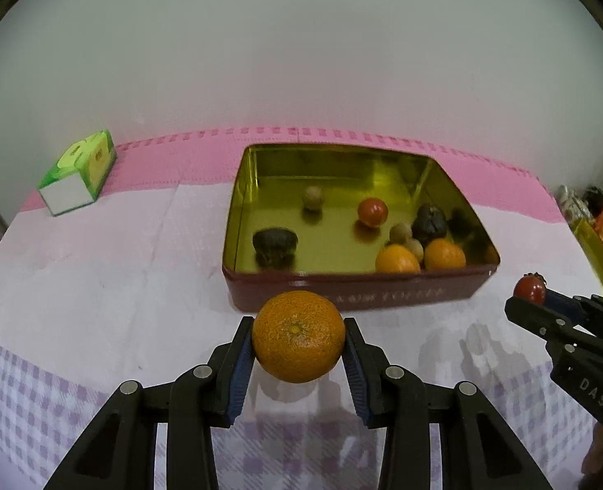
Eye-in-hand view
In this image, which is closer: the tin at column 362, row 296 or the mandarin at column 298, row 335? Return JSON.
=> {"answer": "mandarin"}
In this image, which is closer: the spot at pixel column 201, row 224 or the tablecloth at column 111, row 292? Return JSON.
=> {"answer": "tablecloth at column 111, row 292"}
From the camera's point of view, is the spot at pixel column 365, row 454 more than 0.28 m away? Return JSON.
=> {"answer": false}
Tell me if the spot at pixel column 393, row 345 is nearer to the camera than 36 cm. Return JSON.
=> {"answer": true}
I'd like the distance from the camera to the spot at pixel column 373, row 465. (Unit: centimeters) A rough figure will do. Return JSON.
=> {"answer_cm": 11}
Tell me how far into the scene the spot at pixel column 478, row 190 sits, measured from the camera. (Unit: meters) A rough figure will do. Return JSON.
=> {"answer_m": 0.33}
